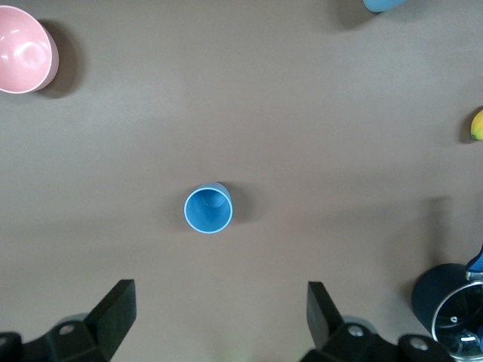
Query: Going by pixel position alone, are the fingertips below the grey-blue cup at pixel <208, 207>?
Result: yes
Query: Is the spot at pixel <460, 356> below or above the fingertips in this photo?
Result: below
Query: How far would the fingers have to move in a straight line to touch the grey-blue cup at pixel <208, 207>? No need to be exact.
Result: 16 inches
